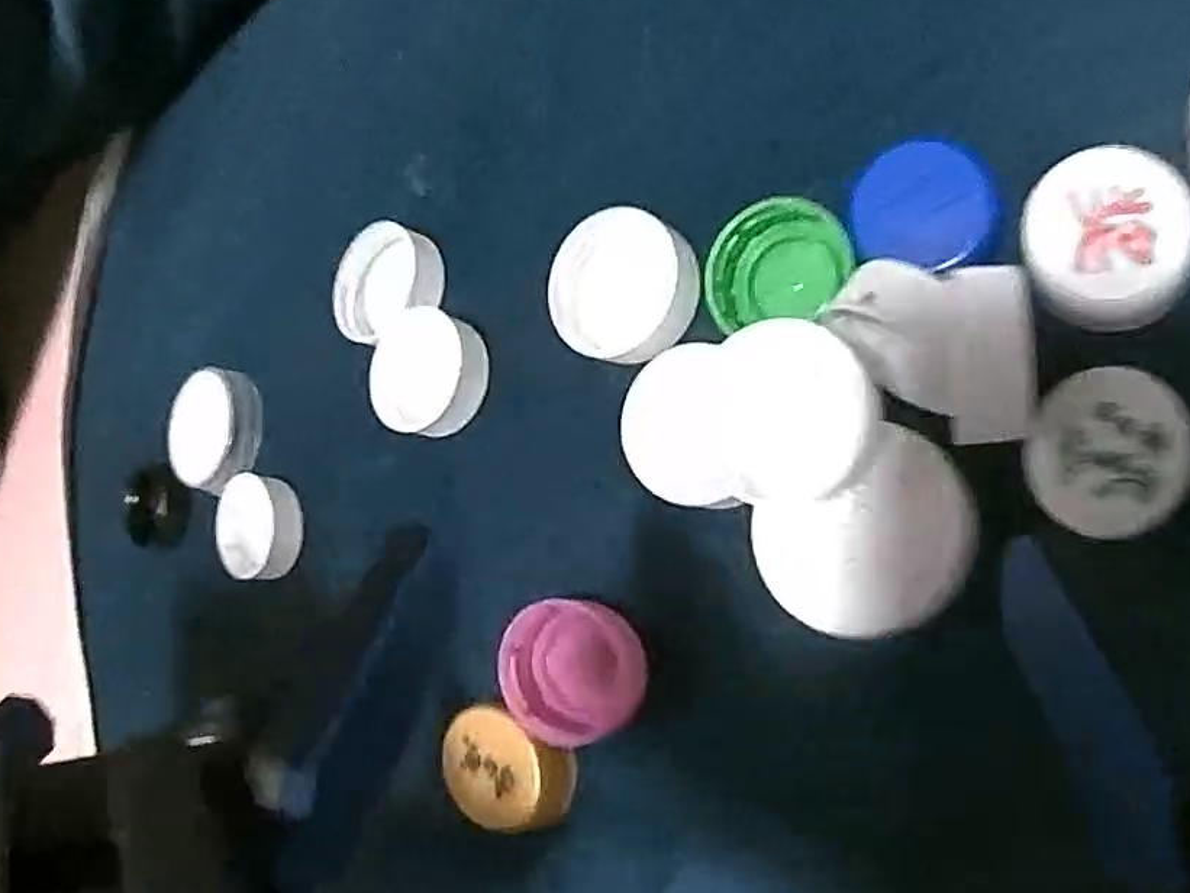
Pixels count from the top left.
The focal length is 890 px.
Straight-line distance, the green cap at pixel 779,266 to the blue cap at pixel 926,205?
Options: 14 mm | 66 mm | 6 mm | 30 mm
30 mm
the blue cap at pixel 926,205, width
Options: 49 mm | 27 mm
27 mm
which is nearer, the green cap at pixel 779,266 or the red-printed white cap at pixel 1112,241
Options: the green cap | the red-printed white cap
the red-printed white cap
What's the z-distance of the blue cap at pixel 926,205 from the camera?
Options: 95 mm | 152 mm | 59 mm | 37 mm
152 mm
